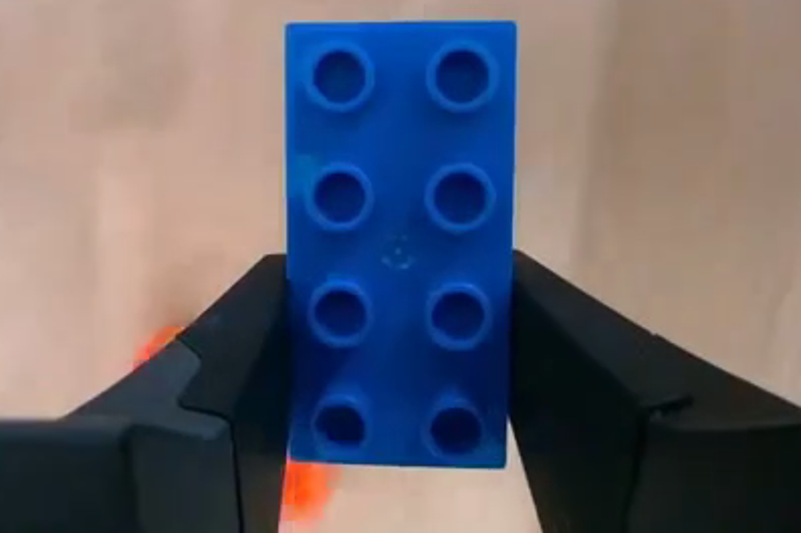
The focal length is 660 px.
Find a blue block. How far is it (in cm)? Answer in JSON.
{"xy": [402, 241], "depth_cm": 9.1}
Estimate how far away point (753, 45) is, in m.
0.146
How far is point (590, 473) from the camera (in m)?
0.069
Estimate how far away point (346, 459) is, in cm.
9.1
